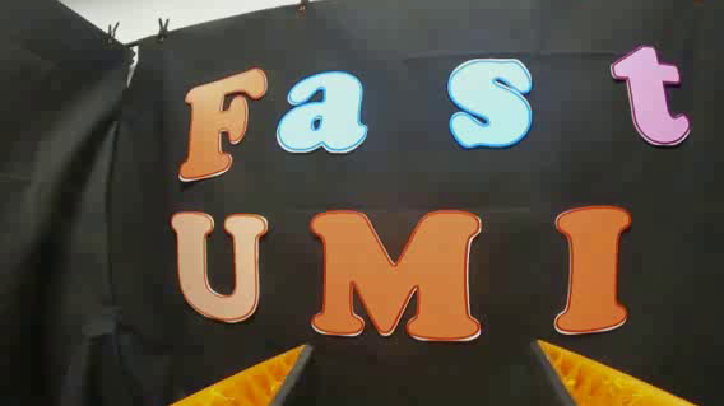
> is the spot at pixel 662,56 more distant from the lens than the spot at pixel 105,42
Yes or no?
no
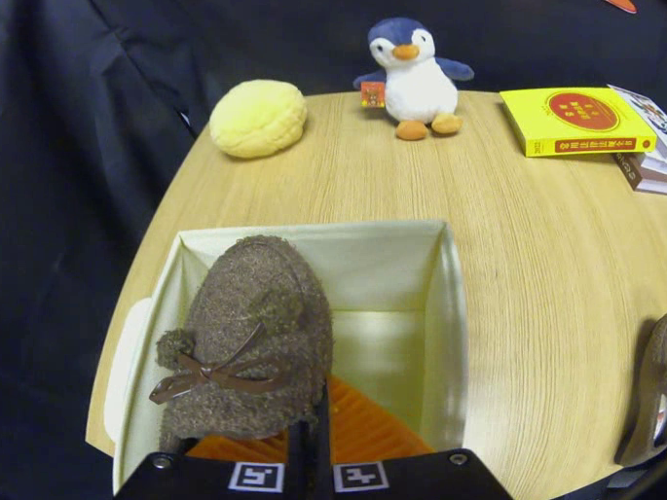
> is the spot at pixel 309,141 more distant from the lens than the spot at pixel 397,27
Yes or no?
yes
